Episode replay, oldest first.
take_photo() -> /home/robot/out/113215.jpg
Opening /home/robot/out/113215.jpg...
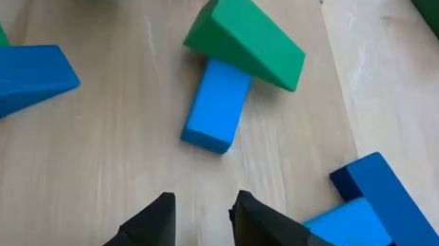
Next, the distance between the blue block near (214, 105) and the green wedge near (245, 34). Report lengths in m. approx. 0.038 meters
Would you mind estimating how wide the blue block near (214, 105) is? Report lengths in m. approx. 0.025 meters
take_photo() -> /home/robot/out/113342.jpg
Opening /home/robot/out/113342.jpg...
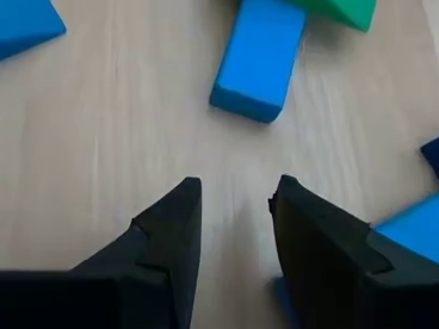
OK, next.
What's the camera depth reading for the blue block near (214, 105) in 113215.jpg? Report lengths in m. approx. 0.153 meters
